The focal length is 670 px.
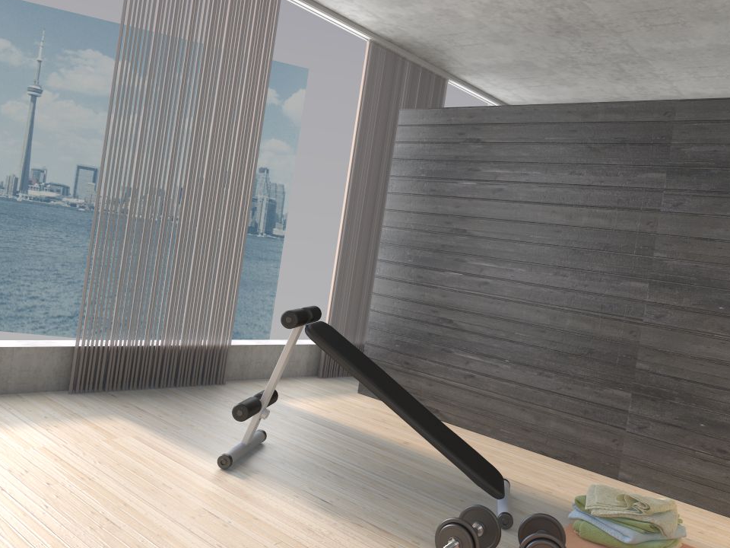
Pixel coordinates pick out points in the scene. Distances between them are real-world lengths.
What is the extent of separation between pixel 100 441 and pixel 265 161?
31.5 m

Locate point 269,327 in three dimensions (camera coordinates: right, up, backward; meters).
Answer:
(-4.86, -2.73, -34.49)

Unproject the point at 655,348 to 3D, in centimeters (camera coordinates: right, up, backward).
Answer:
(159, -41, -368)

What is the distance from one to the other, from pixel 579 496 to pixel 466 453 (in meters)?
0.51

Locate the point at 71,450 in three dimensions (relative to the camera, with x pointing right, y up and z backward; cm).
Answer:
(-129, -78, -300)

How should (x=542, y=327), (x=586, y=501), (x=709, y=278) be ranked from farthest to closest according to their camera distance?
(x=542, y=327) → (x=709, y=278) → (x=586, y=501)

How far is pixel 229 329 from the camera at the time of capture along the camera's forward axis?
4673 millimetres

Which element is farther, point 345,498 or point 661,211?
point 661,211

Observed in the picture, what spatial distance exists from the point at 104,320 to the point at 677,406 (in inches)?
128

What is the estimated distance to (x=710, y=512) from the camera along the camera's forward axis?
11.3 ft

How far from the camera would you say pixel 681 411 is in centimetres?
357

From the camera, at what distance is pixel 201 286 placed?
14.6 ft

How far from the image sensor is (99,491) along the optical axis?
260 centimetres

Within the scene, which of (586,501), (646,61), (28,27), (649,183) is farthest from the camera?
(28,27)

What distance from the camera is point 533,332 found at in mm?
4165

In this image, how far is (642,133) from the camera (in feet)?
12.5

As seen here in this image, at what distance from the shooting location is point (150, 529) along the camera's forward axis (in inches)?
92.3

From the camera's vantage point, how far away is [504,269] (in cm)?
433

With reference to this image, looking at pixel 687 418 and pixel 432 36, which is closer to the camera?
pixel 687 418

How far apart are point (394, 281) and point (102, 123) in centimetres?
2993

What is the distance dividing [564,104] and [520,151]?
392 mm

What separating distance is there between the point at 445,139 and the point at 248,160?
1379 mm
